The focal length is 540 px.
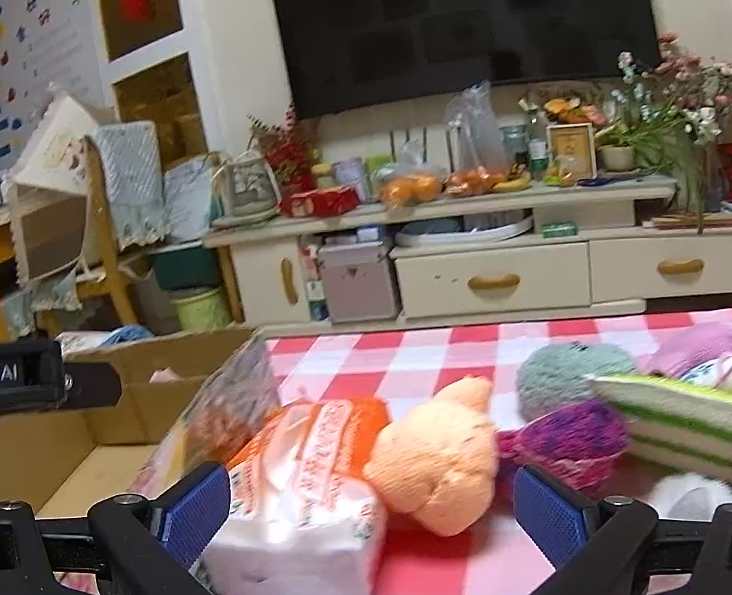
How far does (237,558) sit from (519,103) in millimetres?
1529

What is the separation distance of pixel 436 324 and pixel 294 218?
0.511 m

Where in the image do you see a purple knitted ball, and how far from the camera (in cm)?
(567, 443), 26.0 cm

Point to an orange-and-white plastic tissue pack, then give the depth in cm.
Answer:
(305, 498), 25.6 cm

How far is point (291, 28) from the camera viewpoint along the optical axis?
157.6 cm

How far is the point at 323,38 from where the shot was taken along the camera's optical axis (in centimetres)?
156.3

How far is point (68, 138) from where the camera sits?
4.741ft

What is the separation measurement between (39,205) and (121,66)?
0.707 meters

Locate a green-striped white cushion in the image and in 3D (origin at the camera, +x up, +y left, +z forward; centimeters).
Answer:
[695, 429], at (-6.4, -16.8, 23.3)

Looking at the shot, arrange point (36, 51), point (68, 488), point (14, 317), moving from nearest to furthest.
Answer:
point (68, 488), point (14, 317), point (36, 51)

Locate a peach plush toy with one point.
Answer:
(440, 462)

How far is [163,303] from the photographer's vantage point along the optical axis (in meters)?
1.942

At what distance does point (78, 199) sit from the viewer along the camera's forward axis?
154.1 centimetres

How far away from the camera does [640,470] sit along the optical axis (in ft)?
0.980

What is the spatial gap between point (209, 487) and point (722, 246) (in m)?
1.492

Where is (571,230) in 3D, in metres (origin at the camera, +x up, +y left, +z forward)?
(0.183, -0.536, 1.349)

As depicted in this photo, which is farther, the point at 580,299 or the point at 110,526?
the point at 580,299

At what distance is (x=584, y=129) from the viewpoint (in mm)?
1378

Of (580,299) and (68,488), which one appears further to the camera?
(580,299)

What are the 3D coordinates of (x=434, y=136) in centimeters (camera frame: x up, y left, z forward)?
(50.1, -20.9, 162.7)

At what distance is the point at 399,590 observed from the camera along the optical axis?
0.837 ft
